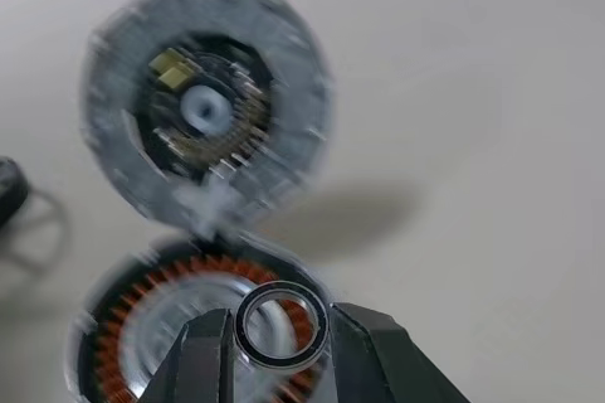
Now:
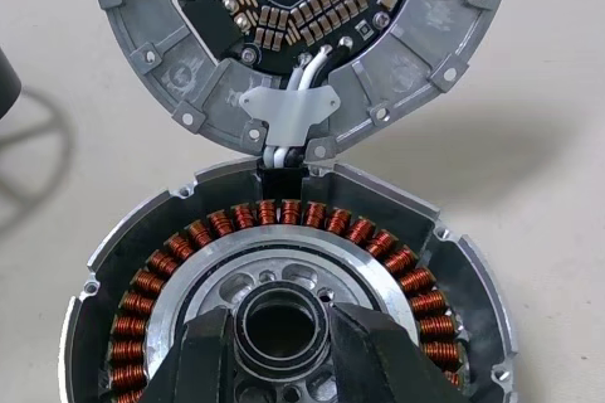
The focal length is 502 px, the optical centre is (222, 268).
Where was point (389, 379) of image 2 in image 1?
on the gripper
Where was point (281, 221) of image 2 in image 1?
[206, 270]
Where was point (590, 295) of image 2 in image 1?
[420, 308]
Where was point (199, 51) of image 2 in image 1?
[147, 167]
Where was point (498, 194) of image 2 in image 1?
[364, 246]
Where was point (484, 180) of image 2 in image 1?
[355, 237]
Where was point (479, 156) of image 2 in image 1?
[353, 221]
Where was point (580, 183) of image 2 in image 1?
[418, 235]
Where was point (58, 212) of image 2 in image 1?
[60, 276]
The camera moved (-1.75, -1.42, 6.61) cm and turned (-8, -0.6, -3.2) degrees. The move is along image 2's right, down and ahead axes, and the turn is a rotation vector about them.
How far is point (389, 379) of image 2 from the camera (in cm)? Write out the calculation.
Same point in image 1: it moves with the camera, so can't triangulate
Depth by eye ~ 7.1 cm
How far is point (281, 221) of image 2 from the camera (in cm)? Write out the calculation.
Same point in image 1: (206, 270)
Lens distortion: small
Without the rotation = (206, 270) rotated by (8, 0.6, 3.2) degrees = (213, 199)
Shift in x = 213 - 281 = -68 px
Pixels from centre = 213 - 222 = -9 px
Depth = (focal length * move right - pixels from centre * move ahead) / shift = (502 * (-1.75) - (-9) * 6.61) / (-68) = (-878.5 - (-59.49)) / (-68) = -819.01 / (-68) = 12.0 cm
